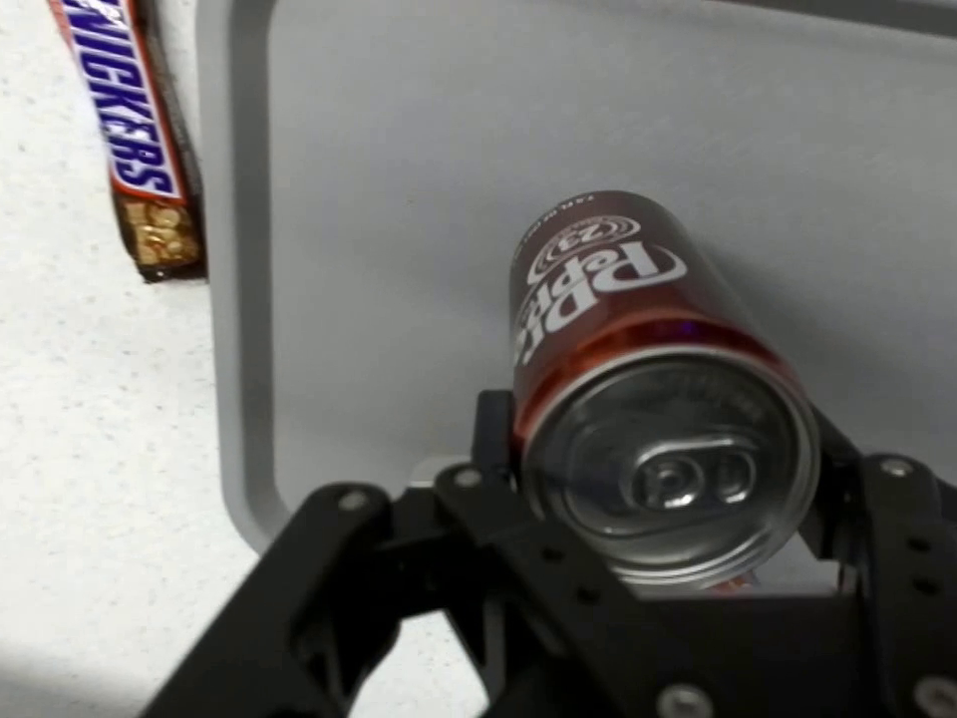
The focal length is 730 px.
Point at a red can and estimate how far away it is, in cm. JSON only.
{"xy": [668, 442], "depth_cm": 13.7}
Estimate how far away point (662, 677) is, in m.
0.072
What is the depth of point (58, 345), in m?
0.327
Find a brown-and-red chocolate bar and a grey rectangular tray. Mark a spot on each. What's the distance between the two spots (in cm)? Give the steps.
Brown-and-red chocolate bar: at (110, 33), depth ≈ 24.3 cm
Grey rectangular tray: at (889, 168), depth ≈ 27.1 cm
Gap across the image ≈ 27.8 cm
Depth gap = 27.1 - 24.3 = 2.8 cm
Straight-line distance = √(gap across the image² + depth gap²) = √(27.8² + 2.8²) = 27.9 cm
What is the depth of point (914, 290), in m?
0.292
